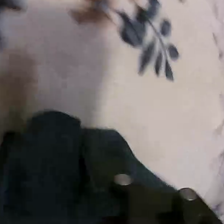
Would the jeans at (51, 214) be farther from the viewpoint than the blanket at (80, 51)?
No.
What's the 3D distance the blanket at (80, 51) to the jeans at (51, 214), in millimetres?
77 millimetres.
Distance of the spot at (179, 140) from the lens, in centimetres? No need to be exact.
18 centimetres.
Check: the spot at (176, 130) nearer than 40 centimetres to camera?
Yes.
